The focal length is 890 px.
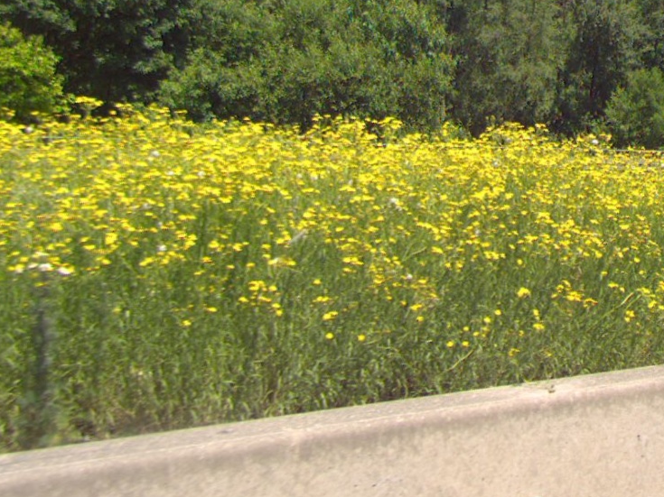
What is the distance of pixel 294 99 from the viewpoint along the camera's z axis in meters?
23.6

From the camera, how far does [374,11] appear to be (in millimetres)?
25668

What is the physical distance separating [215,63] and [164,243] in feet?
73.3

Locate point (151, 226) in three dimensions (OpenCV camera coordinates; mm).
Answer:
(-501, -64, 2618)

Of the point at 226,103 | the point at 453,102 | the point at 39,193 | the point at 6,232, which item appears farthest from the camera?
the point at 453,102

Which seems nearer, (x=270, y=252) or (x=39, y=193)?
(x=270, y=252)

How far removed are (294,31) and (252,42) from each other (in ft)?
4.16

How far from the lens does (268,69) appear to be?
2392 cm

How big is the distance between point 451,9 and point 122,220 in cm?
6170

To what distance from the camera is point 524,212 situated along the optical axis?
9.69 feet

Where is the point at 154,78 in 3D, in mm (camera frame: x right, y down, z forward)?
(-4802, -4507, 25068)

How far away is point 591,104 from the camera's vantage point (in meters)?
48.6

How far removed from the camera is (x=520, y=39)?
162 ft

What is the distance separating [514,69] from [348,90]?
25.3 meters

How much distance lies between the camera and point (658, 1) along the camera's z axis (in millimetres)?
54330

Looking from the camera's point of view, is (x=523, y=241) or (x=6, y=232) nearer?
(x=6, y=232)

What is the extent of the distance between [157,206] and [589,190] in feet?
5.05

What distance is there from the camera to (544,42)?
55758 mm

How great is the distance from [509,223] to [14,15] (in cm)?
1030

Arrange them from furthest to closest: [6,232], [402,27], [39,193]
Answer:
[402,27]
[39,193]
[6,232]

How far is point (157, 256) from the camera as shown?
2653 mm

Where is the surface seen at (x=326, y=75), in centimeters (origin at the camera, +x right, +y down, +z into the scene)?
(-14, -450, 2402)

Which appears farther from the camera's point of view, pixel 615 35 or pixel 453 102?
pixel 453 102
